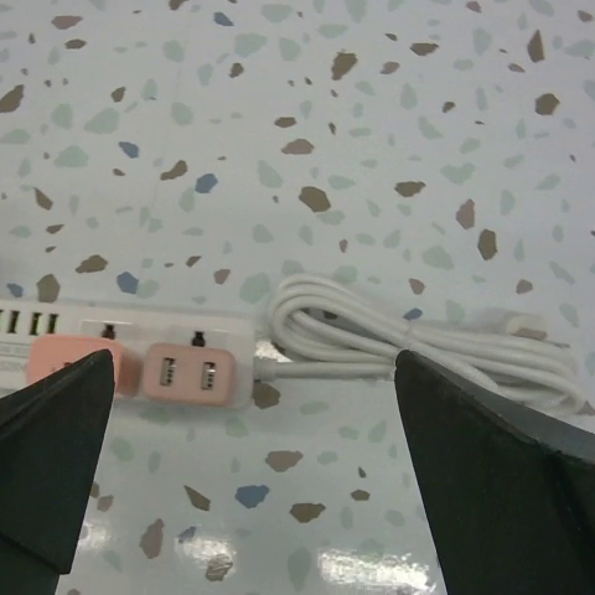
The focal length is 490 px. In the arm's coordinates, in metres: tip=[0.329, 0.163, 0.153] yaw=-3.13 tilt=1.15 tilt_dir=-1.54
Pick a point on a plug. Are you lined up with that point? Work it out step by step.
Plug: pixel (191, 374)
Spot straight below the gripper: (262, 401)
Error right in the image ≈ -0.031 m
Error up in the image ≈ 0.006 m
Image right, in the arm's axes = (cos(yaw), sin(yaw)) = (cos(-3.13), sin(-3.13)) = (-1.000, -0.012)
Image up, in the arm's axes = (-sin(yaw), cos(yaw)) = (0.012, -1.000)
Move = error right × image right + error up × image up = -0.031 × (-1.000, -0.012) + 0.006 × (0.012, -1.000) = (0.031, -0.006) m
Target = tip + move = (0.329, 0.163) + (0.031, -0.006) = (0.360, 0.157) m
Length of the move = √(0.031² + (-0.006)²) = 0.032 m
Lined up (within 0.02 m)? 0.032 ≥ 0.02, so no
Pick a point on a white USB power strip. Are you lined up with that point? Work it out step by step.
White USB power strip: pixel (4, 325)
Spot straight below the gripper: (262, 401)
Error right in the image ≈ -0.143 m
Error up in the image ≈ 0.039 m
Image right, in the arm's axes = (cos(yaw), sin(yaw)) = (cos(-3.13), sin(-3.13)) = (-1.000, -0.012)
Image up, in the arm's axes = (-sin(yaw), cos(yaw)) = (0.012, -1.000)
Move = error right × image right + error up × image up = -0.143 × (-1.000, -0.012) + 0.039 × (0.012, -1.000) = (0.143, -0.037) m
Target = tip + move = (0.329, 0.163) + (0.143, -0.037) = (0.472, 0.126) m
Length of the move = √(0.143² + (-0.037)²) = 0.148 m
Lined up (within 0.02 m)? 0.148 ≥ 0.02, so no
